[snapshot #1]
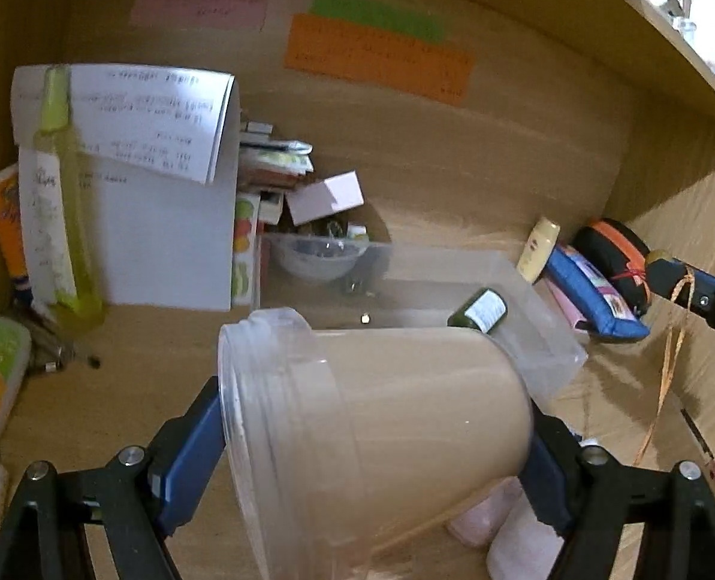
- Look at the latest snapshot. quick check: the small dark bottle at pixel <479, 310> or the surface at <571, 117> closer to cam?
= small dark bottle at pixel <479, 310>
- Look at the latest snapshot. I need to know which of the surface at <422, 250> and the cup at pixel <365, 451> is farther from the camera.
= surface at <422, 250>
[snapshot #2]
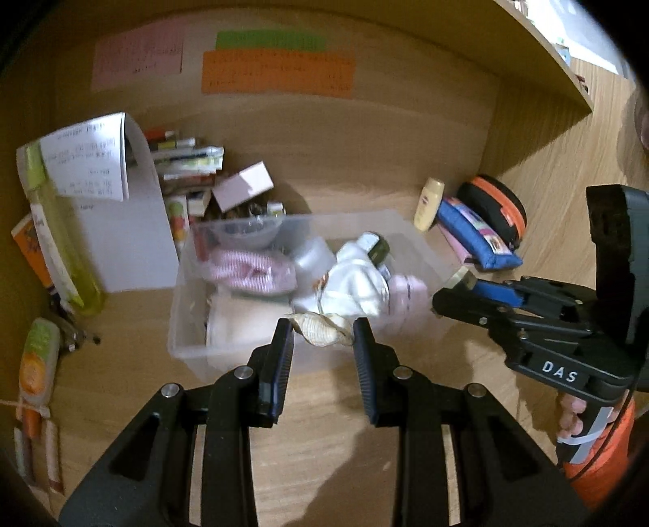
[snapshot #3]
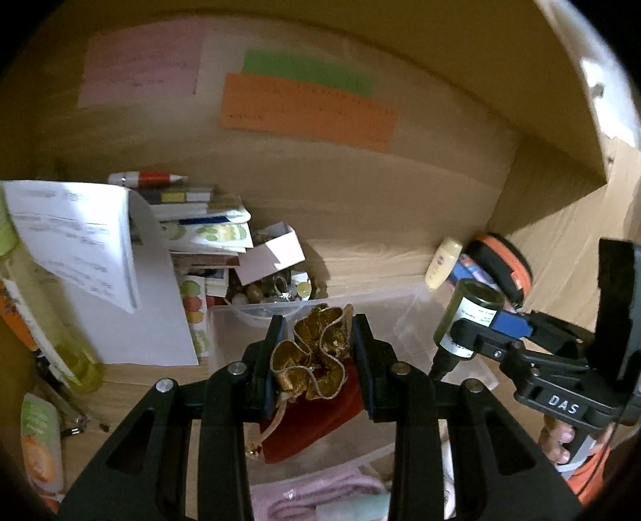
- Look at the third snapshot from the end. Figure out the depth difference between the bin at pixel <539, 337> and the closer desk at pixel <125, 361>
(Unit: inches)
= 2.4
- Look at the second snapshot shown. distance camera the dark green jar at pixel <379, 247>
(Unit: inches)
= 11.5
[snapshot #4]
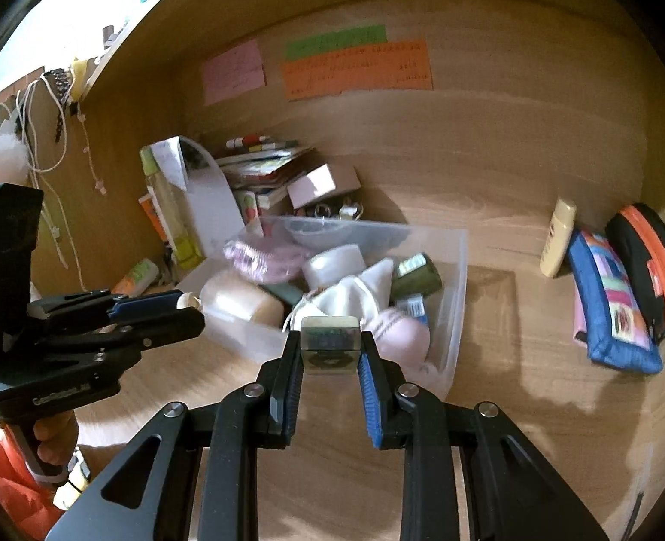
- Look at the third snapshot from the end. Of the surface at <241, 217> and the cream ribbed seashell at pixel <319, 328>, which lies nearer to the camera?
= cream ribbed seashell at pixel <319, 328>
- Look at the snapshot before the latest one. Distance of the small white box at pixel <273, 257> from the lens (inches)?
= 9.6
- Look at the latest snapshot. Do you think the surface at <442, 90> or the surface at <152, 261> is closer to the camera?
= surface at <442, 90>
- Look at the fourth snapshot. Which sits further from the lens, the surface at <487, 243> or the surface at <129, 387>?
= surface at <487, 243>
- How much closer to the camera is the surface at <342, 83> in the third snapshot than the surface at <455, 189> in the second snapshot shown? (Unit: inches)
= 9.3
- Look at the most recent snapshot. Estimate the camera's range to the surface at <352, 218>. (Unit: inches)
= 12.9
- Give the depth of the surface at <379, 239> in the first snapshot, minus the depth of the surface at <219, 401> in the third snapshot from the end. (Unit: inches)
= 15.8
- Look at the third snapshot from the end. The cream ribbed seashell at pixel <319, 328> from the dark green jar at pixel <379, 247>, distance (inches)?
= 7.7
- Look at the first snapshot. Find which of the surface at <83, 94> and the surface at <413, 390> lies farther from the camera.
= surface at <83, 94>
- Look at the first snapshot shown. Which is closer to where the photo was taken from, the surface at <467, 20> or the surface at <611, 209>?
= surface at <467, 20>
